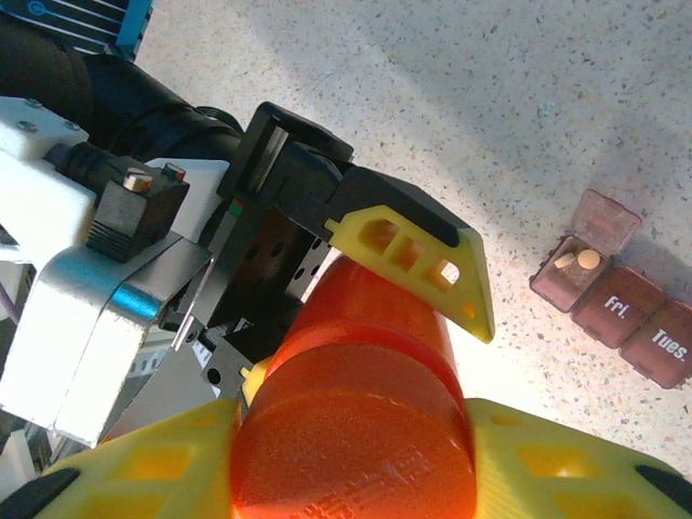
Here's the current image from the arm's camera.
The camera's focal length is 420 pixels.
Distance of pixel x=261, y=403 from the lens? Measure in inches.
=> 3.2 in.
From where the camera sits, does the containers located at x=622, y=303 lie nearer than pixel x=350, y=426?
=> Nope.
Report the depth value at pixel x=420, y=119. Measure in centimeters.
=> 30.4 cm.
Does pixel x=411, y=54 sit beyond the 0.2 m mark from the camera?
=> Yep.
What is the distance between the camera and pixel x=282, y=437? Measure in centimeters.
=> 7.9 cm.
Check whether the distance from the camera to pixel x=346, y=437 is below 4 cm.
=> Nope.
